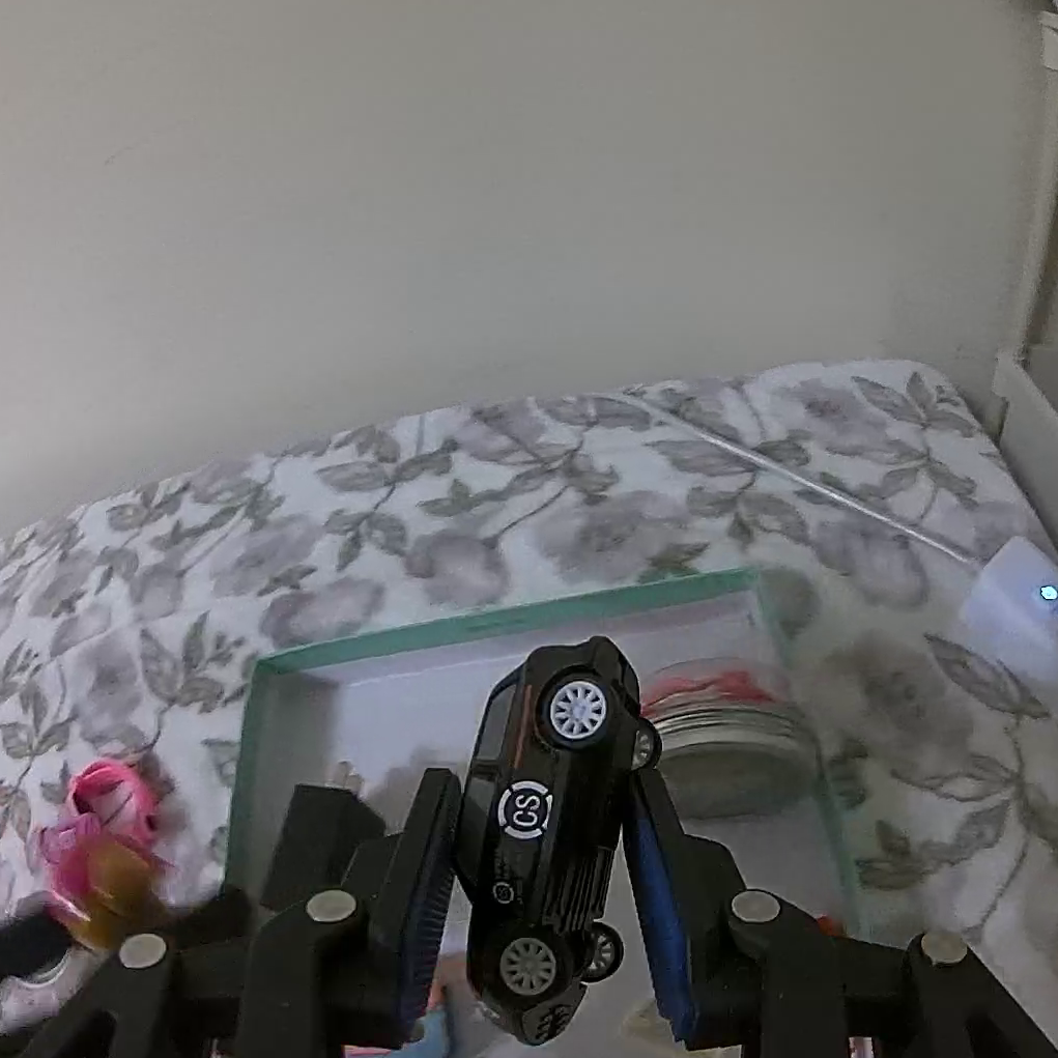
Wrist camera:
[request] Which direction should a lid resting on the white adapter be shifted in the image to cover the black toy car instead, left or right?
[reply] left
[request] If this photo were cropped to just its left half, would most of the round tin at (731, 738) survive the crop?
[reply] no
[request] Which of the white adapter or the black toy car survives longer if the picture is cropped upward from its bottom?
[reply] the white adapter
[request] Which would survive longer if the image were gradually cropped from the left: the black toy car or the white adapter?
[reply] the white adapter
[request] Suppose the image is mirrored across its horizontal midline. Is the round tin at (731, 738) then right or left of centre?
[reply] right
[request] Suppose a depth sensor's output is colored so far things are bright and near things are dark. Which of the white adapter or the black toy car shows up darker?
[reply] the black toy car
